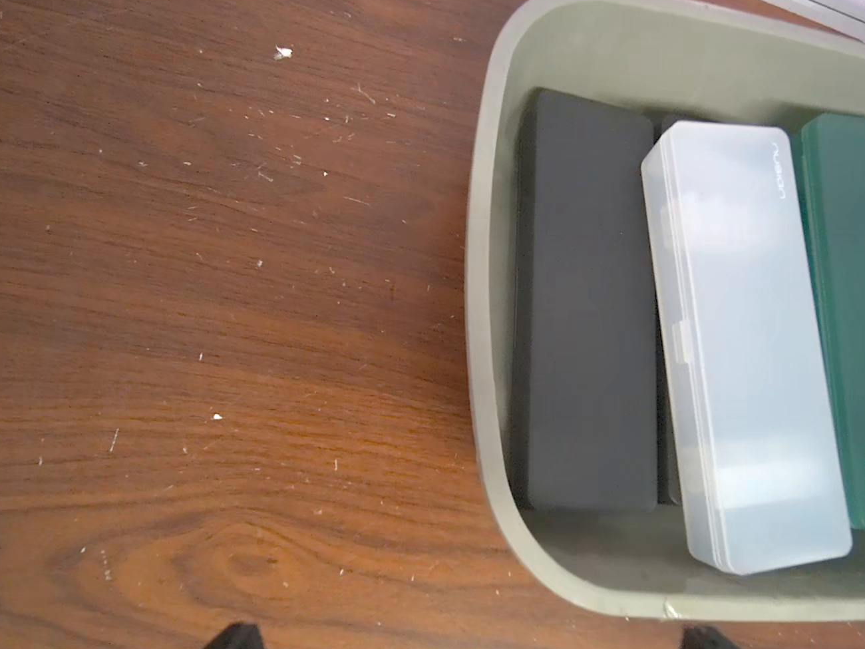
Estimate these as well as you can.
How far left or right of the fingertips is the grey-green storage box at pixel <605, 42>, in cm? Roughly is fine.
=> right 7 cm
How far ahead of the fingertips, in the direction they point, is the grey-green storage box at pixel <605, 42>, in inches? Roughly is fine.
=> 8 in
